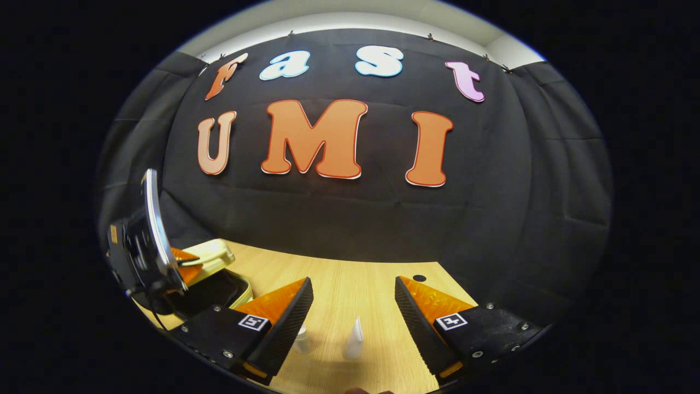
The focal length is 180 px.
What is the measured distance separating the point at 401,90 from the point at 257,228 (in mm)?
843

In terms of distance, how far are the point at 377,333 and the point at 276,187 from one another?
0.614 metres

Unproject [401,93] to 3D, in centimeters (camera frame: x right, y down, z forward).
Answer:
(17.8, -44.7, 50.2)

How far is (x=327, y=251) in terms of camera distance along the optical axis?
2.278 ft

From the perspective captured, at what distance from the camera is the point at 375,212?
0.614 meters

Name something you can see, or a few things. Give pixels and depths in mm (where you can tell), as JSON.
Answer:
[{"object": "cream suitcase", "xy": [214, 253]}, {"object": "wooden table", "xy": [339, 279], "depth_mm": 570}, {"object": "bottle", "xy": [301, 339]}, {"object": "tube", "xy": [354, 342]}]

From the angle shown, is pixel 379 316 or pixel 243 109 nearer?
pixel 379 316

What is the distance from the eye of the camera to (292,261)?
2.158ft

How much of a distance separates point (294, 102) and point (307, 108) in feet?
0.211

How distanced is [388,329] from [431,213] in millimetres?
473

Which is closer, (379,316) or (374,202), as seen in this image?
(379,316)

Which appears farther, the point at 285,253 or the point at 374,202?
the point at 285,253

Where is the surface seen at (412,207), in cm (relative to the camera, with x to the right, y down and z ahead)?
(21.3, 1.7, 60.4)

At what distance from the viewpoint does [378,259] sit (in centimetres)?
69.6

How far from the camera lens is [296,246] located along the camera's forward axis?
69.3 centimetres

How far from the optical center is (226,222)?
0.664 m

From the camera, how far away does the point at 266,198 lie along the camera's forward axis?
0.619 meters

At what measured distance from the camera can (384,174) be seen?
1.869 ft
